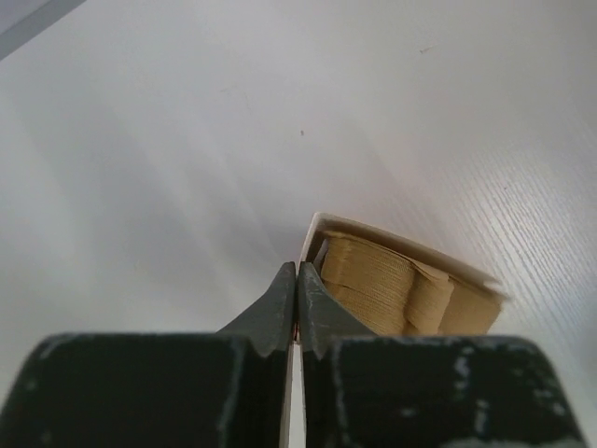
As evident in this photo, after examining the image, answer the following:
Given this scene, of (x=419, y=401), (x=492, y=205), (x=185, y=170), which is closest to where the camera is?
(x=419, y=401)

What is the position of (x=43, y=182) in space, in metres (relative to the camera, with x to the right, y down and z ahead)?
(-0.207, -0.036, 0.289)

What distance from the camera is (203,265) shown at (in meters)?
0.278

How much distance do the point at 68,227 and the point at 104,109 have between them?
0.098 meters

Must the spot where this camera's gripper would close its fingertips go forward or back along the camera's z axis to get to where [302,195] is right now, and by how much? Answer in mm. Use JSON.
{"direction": "forward", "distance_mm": 120}

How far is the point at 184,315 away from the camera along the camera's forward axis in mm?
281

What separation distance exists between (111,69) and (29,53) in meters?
0.070

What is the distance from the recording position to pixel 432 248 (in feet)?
0.858

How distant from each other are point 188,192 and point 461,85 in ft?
0.700

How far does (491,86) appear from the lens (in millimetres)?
254

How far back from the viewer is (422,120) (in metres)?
0.259

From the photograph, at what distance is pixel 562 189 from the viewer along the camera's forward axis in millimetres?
252

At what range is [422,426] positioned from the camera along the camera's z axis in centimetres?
3.0

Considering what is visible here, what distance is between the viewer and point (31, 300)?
29.3cm

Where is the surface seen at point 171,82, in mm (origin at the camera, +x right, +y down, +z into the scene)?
(-100, -110, 276)

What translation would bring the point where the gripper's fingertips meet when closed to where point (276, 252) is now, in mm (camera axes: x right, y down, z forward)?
(-17, 1, 123)

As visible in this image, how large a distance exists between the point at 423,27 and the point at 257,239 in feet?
0.634

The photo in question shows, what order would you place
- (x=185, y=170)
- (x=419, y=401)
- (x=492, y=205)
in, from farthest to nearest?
(x=185, y=170)
(x=492, y=205)
(x=419, y=401)

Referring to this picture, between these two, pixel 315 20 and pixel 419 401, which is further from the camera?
pixel 315 20

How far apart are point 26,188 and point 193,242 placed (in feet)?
0.479

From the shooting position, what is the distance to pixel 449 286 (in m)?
0.229

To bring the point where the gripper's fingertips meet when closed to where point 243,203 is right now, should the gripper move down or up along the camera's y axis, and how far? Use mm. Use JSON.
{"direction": "up", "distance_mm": 35}

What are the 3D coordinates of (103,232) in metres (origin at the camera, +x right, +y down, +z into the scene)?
(-0.157, 0.005, 0.286)

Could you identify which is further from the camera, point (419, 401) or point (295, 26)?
point (295, 26)

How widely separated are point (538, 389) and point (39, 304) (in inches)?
13.93

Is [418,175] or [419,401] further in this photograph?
[418,175]

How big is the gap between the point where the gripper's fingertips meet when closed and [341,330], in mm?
70
